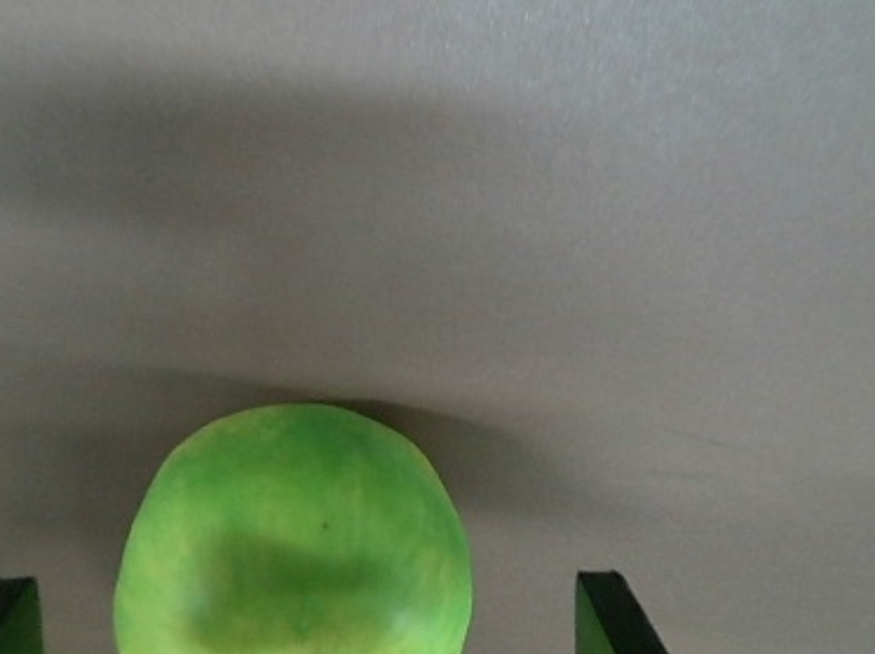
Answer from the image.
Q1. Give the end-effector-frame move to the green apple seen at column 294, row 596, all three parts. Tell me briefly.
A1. Approximately 0.3cm left, 0.3cm down and 0.3cm forward.

